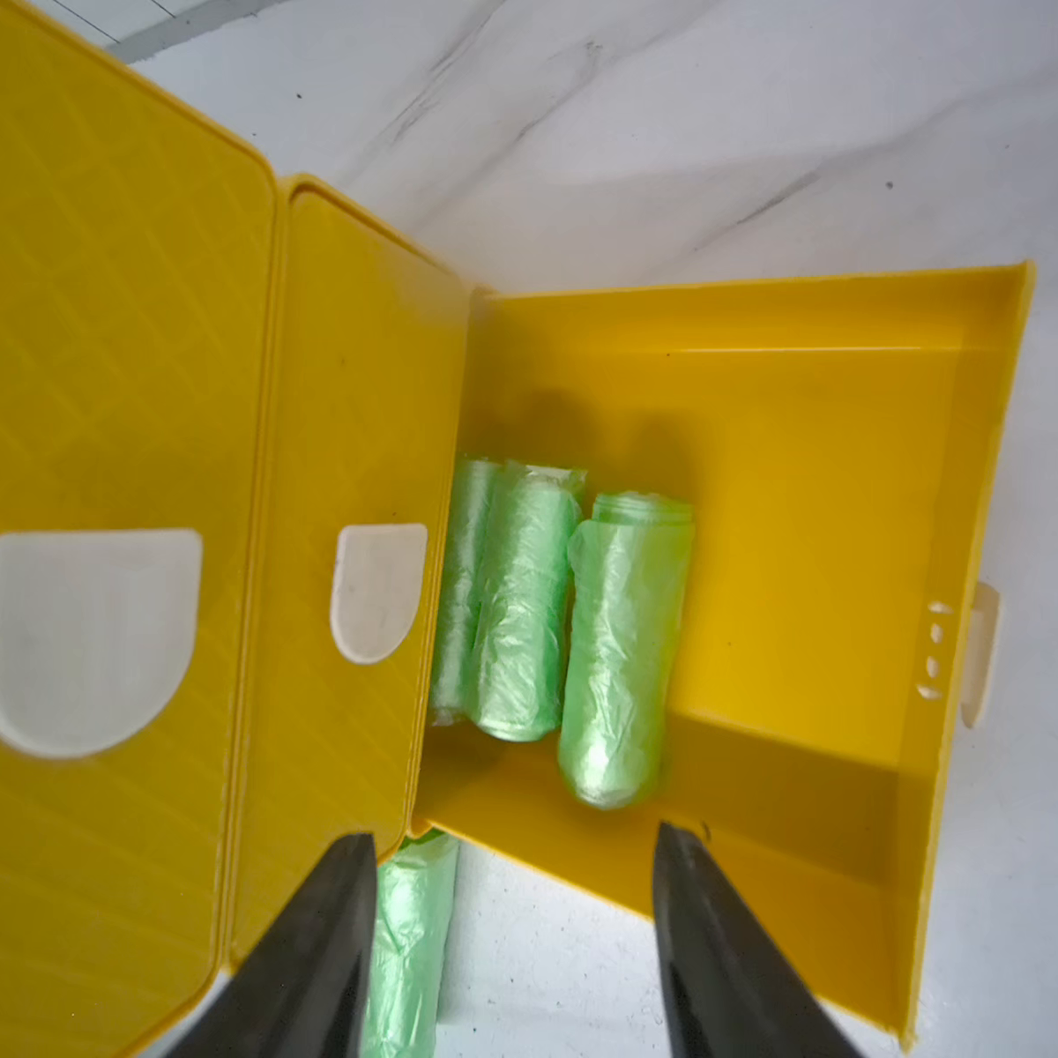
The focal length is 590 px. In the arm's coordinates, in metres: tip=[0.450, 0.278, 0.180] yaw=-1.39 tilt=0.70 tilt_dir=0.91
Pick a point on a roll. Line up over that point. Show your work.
Roll: at (629, 553)
Where the gripper would land: (712, 682)
Error right in the image ≈ -0.017 m
Error up in the image ≈ 0.047 m
Image right, in the arm's axes = (cos(yaw), sin(yaw)) = (cos(-1.39), sin(-1.39)) = (0.180, -0.984)
Image up, in the arm's axes = (-sin(yaw), cos(yaw)) = (0.984, 0.180)
Move = error right * image right + error up * image up = -0.017 * (0.180, -0.984) + 0.047 * (0.984, 0.180) = (0.043, 0.025) m
Target = tip + move = (0.450, 0.278) + (0.043, 0.025) = (0.493, 0.303) m
Length of the move = sqrt(0.043^2 + 0.025^2) = 0.050 m
Lined up before moving (within 0.02 m)? 0.050 >= 0.02, so no
